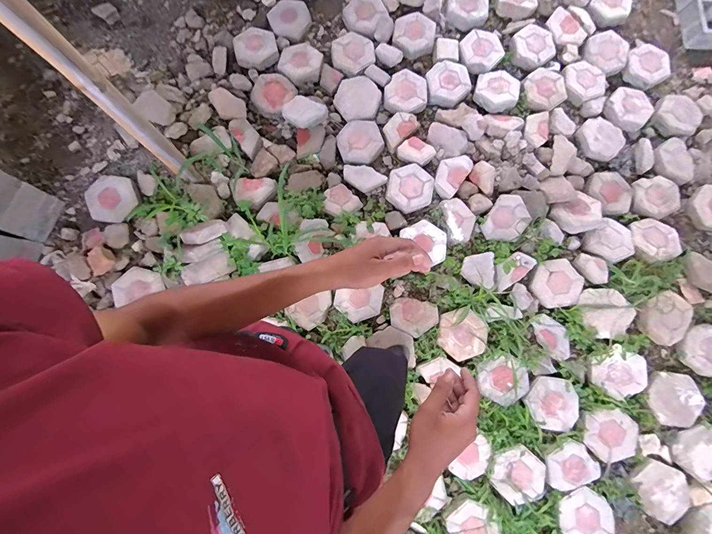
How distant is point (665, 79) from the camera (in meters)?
1.671

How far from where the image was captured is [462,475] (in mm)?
1321

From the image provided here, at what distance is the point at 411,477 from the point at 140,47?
2112 mm

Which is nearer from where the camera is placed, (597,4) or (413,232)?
(413,232)

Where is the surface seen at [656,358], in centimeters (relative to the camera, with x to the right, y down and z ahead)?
(120.0, 36.6, 137.4)

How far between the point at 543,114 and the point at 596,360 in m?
1.113

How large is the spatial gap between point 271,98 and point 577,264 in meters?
1.563

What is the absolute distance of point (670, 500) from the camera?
1.280 metres

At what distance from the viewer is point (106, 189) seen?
4.793 feet

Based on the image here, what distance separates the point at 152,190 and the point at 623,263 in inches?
80.35

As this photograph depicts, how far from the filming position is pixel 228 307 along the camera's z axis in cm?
41.4

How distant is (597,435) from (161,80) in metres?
2.420

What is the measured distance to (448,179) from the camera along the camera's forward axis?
1.529 meters

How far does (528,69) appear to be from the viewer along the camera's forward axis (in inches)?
65.41

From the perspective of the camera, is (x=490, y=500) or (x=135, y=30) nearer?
(x=490, y=500)

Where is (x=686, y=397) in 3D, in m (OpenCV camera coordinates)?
(1.282, 0.505, 1.334)

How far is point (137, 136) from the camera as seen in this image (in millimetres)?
1271

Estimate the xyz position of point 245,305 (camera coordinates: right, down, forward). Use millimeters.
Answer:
(-135, 47, 421)

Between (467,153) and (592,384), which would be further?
(467,153)

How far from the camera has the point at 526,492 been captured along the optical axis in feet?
4.307

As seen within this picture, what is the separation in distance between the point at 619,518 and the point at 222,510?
69.38 inches
